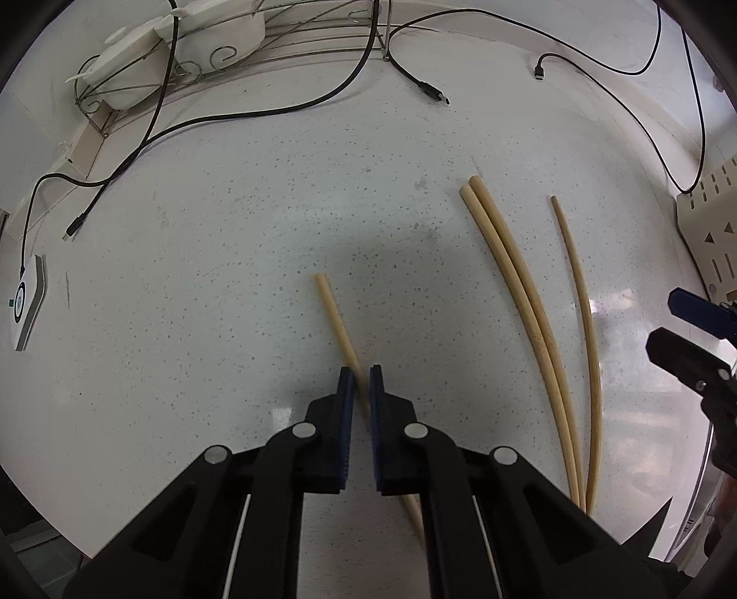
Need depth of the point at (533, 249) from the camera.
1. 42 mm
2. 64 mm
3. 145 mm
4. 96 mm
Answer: 3
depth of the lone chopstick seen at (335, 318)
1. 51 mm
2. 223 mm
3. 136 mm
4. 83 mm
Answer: 3
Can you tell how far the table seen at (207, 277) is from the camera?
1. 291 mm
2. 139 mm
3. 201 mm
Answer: 2
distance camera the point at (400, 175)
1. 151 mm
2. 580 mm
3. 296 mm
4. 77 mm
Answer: 1
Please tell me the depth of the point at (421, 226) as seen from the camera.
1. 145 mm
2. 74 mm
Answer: 1
